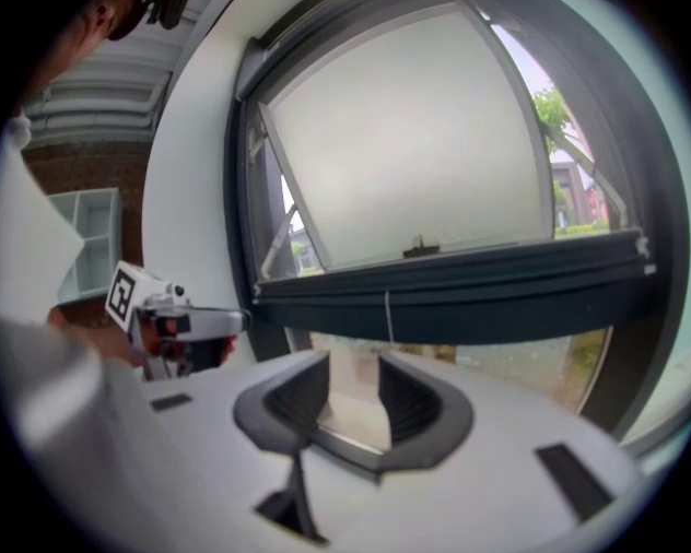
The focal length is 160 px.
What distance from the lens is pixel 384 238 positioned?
0.54 m

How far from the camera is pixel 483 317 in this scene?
166 mm

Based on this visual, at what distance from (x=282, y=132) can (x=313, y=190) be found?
27.8 cm

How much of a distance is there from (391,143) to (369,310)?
18.19 inches

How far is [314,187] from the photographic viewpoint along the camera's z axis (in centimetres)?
56.7

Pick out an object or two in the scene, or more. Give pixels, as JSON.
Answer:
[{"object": "thin cord", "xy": [389, 319]}]

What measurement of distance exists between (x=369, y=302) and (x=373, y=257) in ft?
1.21

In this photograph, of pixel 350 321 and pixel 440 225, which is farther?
pixel 440 225

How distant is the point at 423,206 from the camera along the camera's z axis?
0.43 m

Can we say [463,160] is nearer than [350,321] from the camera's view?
No

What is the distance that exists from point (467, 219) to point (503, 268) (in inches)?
12.89

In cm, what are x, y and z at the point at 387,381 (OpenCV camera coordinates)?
(2.6, 6.5, 9.0)

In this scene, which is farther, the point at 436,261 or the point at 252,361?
the point at 252,361

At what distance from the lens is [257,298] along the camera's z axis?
0.45 metres

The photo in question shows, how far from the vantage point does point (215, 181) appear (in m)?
0.41

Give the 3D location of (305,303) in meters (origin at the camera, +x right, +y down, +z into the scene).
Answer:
(-0.080, 0.054, 0.325)

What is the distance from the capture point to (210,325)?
0.452 ft

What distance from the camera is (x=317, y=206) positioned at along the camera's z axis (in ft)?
1.98
